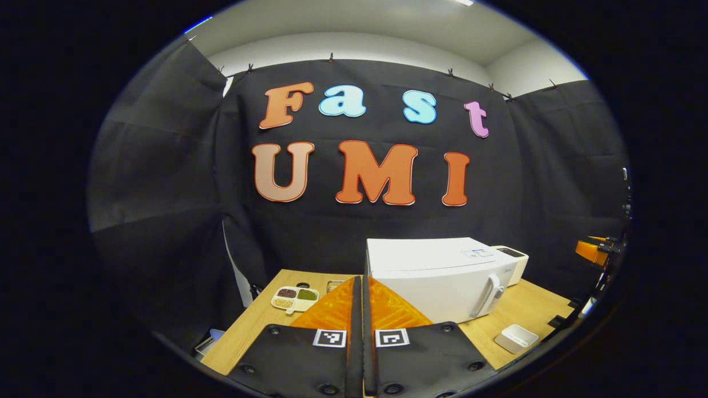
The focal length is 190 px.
Question: Of the two, the white microwave at x=436, y=276 and the surface at x=397, y=246, which is closest to the camera? Reply in plain English.
Answer: That's the white microwave at x=436, y=276.

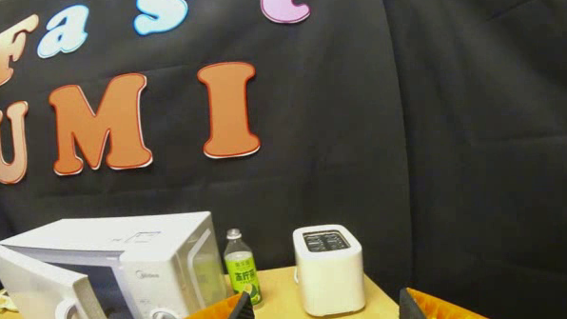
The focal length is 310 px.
Question: Of the two, the surface at x=204, y=226 and the microwave at x=143, y=258, which is closest to the camera? Reply in plain English.
Answer: That's the microwave at x=143, y=258.

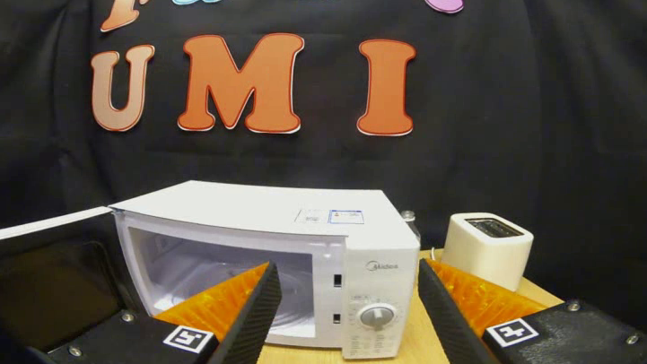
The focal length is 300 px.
Question: Of the two, the surface at x=213, y=278 and the surface at x=178, y=62, which is closest to the camera? Reply in plain English.
Answer: That's the surface at x=213, y=278.

